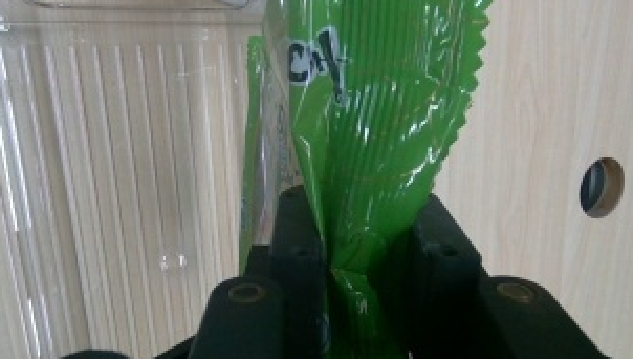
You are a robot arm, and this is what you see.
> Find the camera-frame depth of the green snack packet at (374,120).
7.1 centimetres.
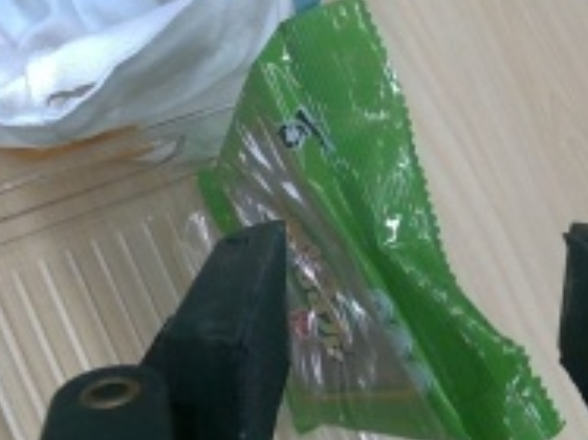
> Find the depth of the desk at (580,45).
36.9 centimetres.
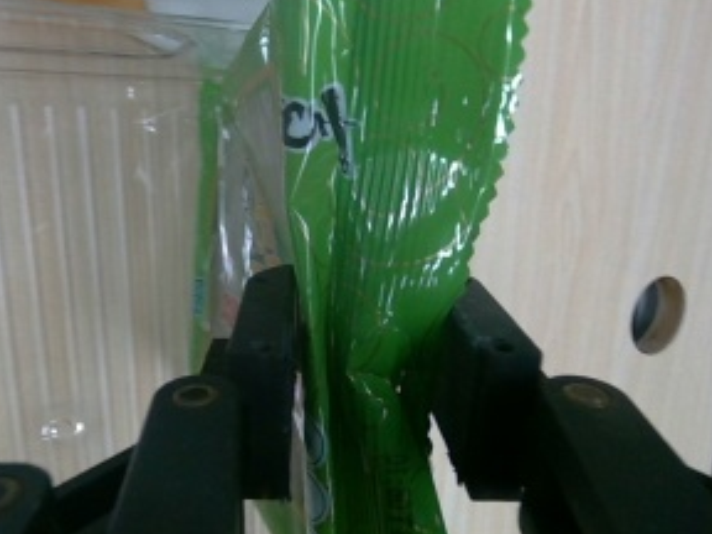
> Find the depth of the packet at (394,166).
8.0 centimetres.
